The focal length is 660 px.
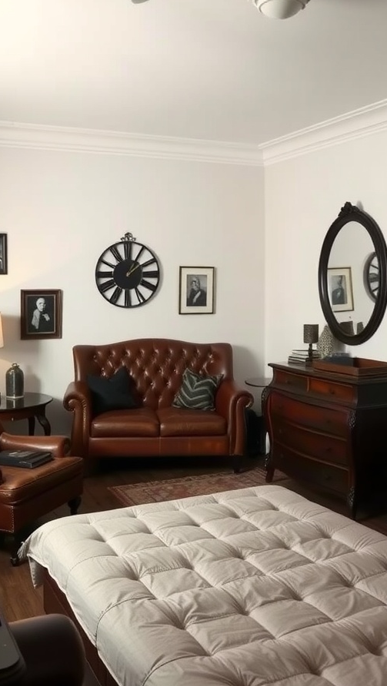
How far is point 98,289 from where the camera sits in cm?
593

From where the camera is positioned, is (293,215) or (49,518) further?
(293,215)

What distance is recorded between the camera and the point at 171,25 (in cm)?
329

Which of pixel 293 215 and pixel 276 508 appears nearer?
pixel 276 508

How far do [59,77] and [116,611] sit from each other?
10.8ft

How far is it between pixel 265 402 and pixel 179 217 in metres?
2.00

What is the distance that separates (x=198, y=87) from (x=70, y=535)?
3.02m

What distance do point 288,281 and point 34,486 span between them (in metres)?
3.32

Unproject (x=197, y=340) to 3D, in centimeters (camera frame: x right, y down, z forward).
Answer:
(4, -2, 636)

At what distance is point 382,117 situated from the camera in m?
4.86

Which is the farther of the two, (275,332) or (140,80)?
(275,332)

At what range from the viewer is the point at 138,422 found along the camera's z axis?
5.30 meters

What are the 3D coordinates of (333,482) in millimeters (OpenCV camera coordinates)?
(973, 973, 4546)

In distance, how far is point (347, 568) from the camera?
96.7 inches

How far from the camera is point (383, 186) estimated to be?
495cm

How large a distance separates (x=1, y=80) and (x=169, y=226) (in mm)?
2261

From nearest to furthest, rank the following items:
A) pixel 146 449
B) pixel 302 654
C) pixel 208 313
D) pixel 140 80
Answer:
pixel 302 654, pixel 140 80, pixel 146 449, pixel 208 313

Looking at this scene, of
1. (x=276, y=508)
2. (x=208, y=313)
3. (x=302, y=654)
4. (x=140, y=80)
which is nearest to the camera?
(x=302, y=654)

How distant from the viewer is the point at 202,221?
6.28 meters

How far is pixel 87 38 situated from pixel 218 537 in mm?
2586

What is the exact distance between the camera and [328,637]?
6.51ft

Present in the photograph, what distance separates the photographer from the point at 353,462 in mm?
4333

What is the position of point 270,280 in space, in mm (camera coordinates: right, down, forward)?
(758, -613, 6499)
